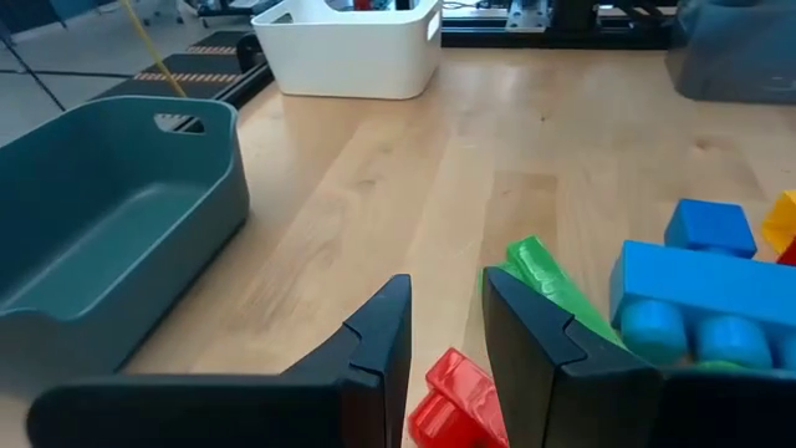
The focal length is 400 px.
**From the camera's view, which of the two is not the rightmost: the short blue block at (x=709, y=225) or the red block at (x=457, y=417)?
(A) the short blue block
(B) the red block**
(B)

**Discarding the one that sits lower in the picture, which of the short blue block at (x=709, y=225) or the long blue block at (x=714, y=299) is kept?
(A) the short blue block
(B) the long blue block**
(A)

**In image terms, which way, right or left, should the gripper shift to go from the long blue block at (x=714, y=299) over to the red block at (x=457, y=417)?
(A) right
(B) left**
(B)

**Sideways bump of the long blue block at (x=714, y=299) with the gripper: leading edge is right or left, camera view?
(A) right
(B) left**
(A)

